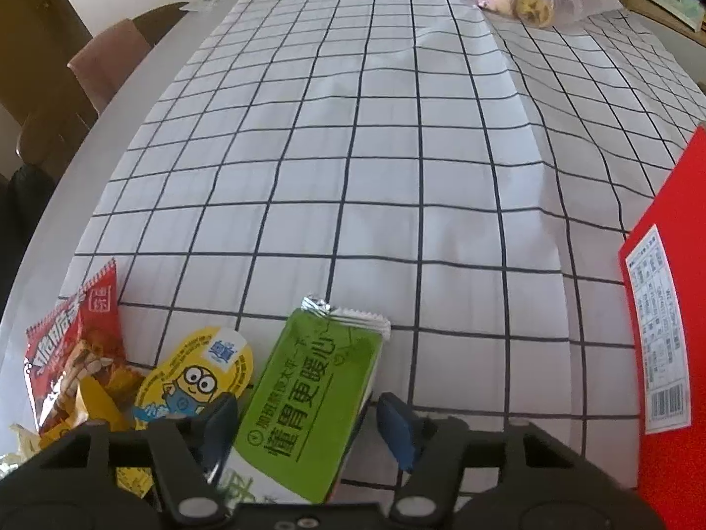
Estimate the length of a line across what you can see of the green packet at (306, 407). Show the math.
Physical size ≈ 4.3 cm
Edge pixels: (255, 387), (358, 428)
Size in the image = √((358 - 255)² + (428 - 387)²) = 111 px
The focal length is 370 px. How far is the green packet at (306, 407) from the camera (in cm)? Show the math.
Depth = focal length · physical size / size in the image = 370 · 4.3 / 111 = 14.3 cm
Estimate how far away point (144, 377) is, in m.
0.182
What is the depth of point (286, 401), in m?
0.136
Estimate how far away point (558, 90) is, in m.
0.221
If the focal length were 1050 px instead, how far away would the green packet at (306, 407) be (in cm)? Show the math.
Depth = focal length · physical size / size in the image = 1050 · 4.3 / 111 = 40.7 cm
